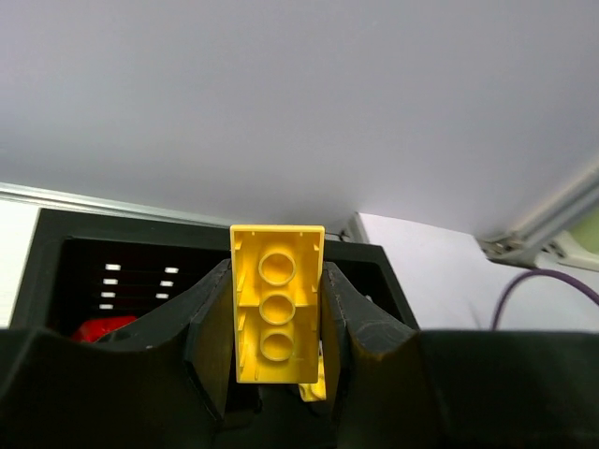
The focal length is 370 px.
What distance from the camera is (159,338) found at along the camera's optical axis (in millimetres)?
73

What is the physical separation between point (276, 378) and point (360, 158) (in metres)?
0.318

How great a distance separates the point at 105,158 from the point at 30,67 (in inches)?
3.61

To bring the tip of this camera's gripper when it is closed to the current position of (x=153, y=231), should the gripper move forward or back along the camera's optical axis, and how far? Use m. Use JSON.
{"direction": "forward", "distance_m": 0.021}

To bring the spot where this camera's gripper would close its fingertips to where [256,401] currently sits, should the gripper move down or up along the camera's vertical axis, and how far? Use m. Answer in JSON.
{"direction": "down", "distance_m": 0.050}

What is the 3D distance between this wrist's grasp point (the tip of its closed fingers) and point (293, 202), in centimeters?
29.4

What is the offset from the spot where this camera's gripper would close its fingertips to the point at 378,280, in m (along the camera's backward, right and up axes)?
(-0.074, 0.058, -0.015)

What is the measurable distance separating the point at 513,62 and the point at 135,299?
0.393 m

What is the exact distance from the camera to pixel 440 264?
486 mm

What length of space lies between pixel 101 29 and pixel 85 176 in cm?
14.3

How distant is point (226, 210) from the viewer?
0.425m

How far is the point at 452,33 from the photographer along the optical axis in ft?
1.050

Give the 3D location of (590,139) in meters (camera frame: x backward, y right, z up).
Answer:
(-0.458, 0.375, 0.111)

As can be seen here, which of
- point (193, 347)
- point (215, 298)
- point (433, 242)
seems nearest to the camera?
point (193, 347)

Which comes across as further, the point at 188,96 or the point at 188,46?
the point at 188,96

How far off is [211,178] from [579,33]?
382 mm

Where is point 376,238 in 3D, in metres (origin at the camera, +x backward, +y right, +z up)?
(-0.460, 0.105, -0.014)

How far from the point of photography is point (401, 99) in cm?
36.2

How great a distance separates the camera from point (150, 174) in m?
0.369

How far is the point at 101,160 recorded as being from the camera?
0.347 meters

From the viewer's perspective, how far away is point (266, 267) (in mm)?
129

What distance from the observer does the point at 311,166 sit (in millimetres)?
404

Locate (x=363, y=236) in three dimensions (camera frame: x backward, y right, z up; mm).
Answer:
(-460, 89, -10)

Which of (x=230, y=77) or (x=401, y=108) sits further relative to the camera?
(x=401, y=108)

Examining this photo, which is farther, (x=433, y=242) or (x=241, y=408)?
(x=433, y=242)

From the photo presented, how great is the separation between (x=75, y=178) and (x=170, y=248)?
246mm

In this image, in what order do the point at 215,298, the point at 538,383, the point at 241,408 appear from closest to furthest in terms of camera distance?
the point at 538,383
the point at 215,298
the point at 241,408
